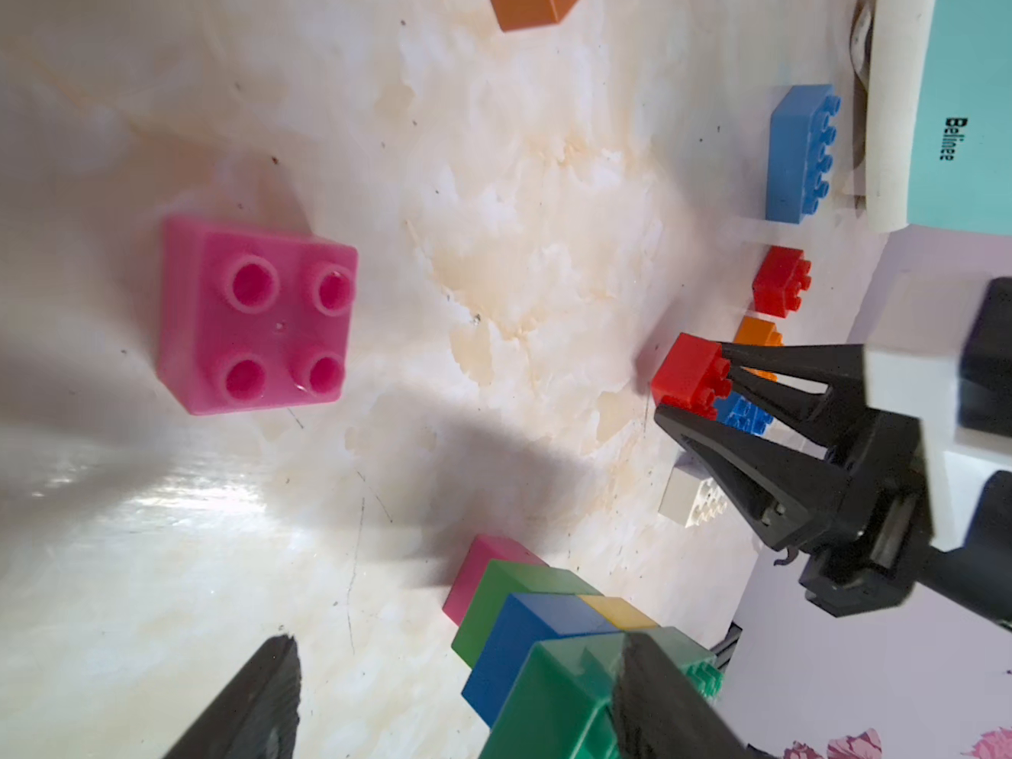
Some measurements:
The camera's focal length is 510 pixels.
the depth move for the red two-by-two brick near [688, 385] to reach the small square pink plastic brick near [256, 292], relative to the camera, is closer
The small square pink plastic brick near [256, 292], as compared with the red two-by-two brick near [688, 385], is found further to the left in the image.
